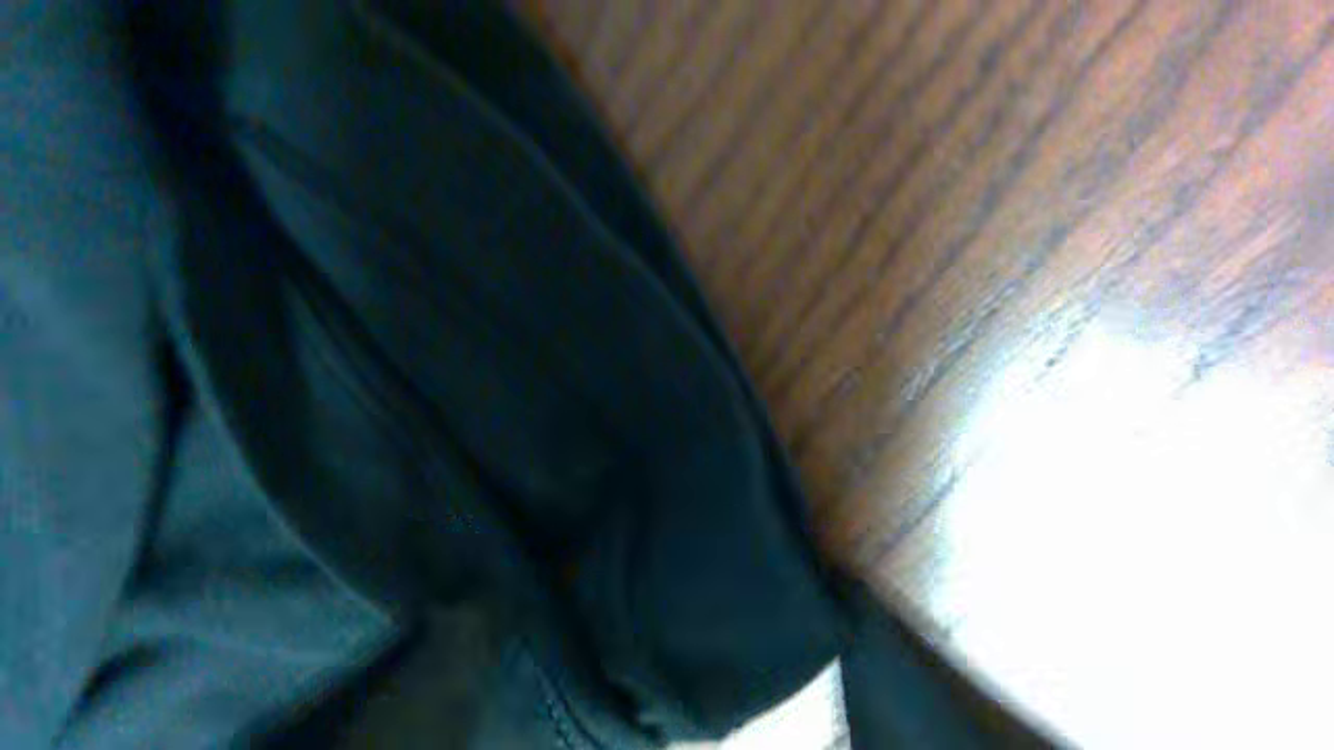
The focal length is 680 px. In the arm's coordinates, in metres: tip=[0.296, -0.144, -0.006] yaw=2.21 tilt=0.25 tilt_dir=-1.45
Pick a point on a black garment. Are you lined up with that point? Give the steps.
Black garment: pixel (401, 496)
Spot straight below the gripper: (661, 615)
Offset right in the image ≈ -0.039 m
Offset up in the image ≈ 0.015 m
Image right, in the arm's axes = (cos(yaw), sin(yaw)) = (cos(2.21), sin(2.21)) = (-0.597, 0.803)
Image up, in the arm's axes = (-sin(yaw), cos(yaw)) = (-0.803, -0.597)
Move = offset right × image right + offset up × image up = -0.039 × (-0.597, 0.803) + 0.015 × (-0.803, -0.597) = (0.011, -0.040) m
Goal = tip + move = (0.296, -0.144) + (0.011, -0.040) = (0.307, -0.184) m
Length of the move = √(0.011² + (-0.040)²) = 0.041 m
Lined up (within 0.02 m)? 0.041 ≥ 0.02, so no
